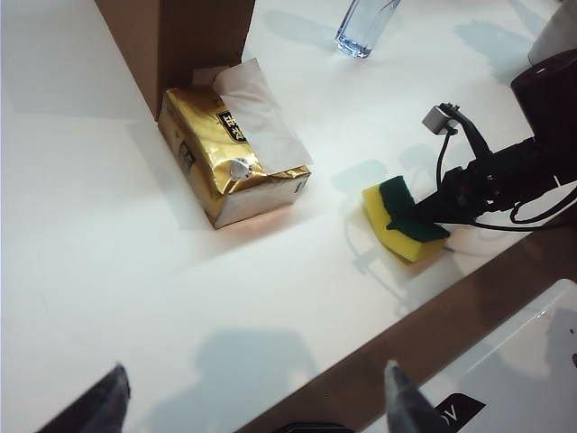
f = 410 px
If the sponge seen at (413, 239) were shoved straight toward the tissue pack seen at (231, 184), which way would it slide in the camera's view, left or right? left
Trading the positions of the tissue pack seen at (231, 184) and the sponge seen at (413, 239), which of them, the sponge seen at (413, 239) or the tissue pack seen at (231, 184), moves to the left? the sponge
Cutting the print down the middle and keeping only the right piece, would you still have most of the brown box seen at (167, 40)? no
